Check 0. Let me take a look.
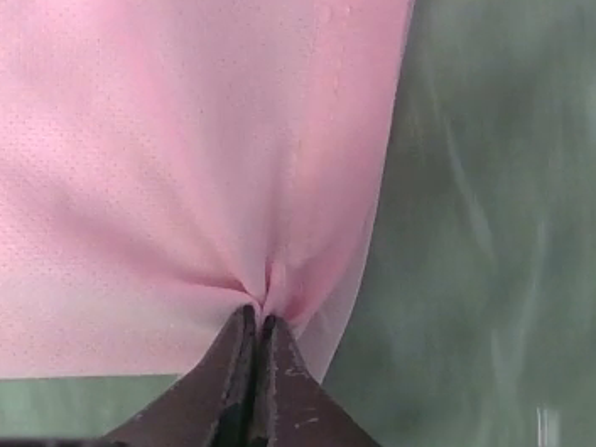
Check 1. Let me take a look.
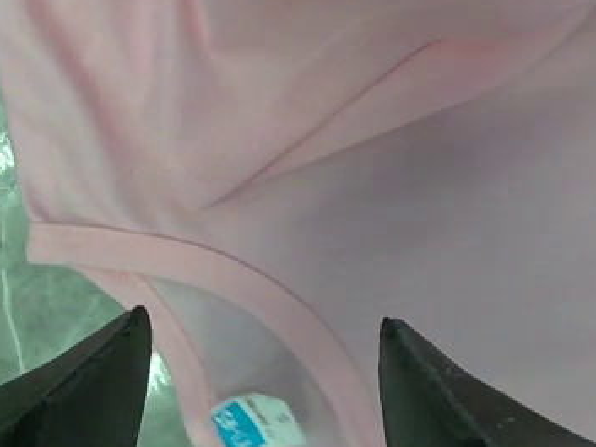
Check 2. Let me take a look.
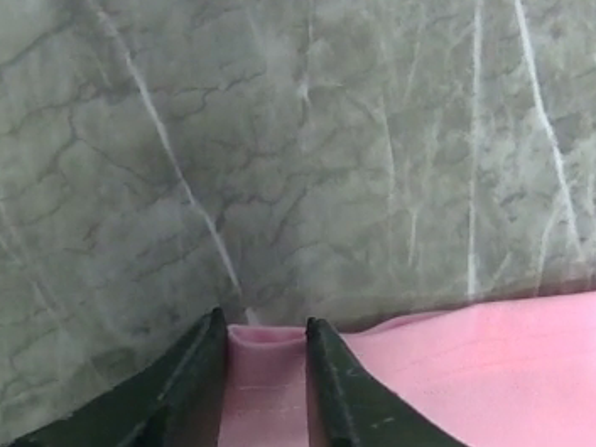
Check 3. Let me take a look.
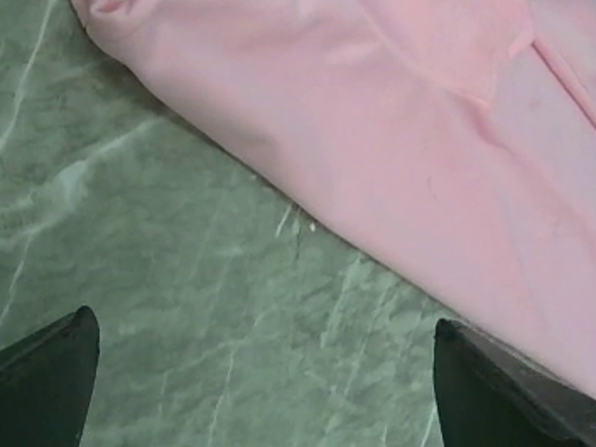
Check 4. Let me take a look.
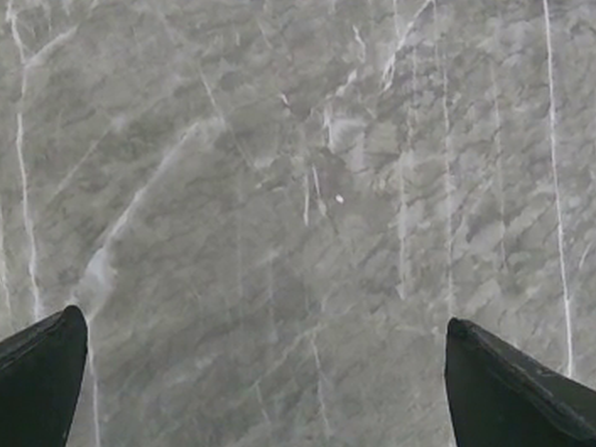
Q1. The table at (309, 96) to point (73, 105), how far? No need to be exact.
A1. Roughly 114 mm.

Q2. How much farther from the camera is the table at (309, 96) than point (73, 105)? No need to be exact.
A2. Roughly 44 mm.

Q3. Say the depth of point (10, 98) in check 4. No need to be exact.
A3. Roughly 282 mm.

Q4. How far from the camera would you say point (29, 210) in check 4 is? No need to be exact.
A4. Roughly 278 mm.

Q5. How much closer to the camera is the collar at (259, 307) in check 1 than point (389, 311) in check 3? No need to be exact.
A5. 130 mm.

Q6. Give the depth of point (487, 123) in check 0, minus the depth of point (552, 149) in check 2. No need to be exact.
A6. -36 mm.

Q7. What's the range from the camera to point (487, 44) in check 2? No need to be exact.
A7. Roughly 172 mm.

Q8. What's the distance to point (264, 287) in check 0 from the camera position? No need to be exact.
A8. Roughly 145 mm.

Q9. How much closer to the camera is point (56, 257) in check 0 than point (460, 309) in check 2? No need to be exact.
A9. 41 mm.

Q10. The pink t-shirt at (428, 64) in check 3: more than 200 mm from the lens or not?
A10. Yes.

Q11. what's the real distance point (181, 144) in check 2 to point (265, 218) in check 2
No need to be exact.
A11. Roughly 26 mm.

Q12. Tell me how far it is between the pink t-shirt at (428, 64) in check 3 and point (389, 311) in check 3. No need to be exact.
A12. Roughly 138 mm.

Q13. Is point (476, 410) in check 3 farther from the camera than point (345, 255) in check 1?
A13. No.

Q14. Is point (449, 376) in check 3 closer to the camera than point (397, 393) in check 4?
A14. Yes.

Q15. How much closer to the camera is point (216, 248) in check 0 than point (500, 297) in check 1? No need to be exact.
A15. 91 mm.

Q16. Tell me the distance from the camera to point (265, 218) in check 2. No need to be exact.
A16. Roughly 154 mm.

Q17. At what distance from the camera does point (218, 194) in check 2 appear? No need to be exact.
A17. Roughly 149 mm.

